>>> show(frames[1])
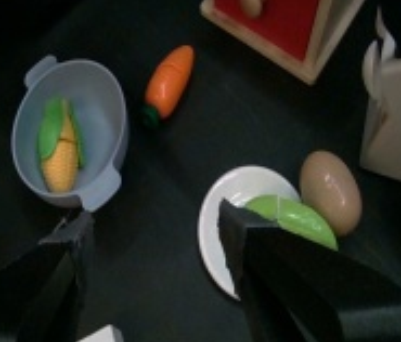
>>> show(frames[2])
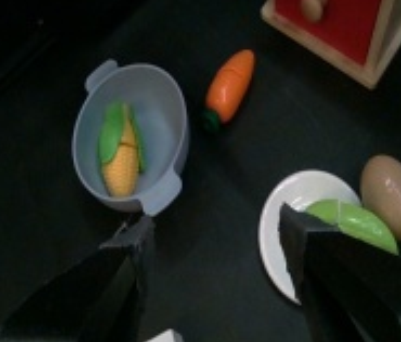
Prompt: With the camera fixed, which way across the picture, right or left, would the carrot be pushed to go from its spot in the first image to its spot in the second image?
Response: right

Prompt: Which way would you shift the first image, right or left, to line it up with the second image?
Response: right

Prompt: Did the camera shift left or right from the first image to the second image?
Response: left

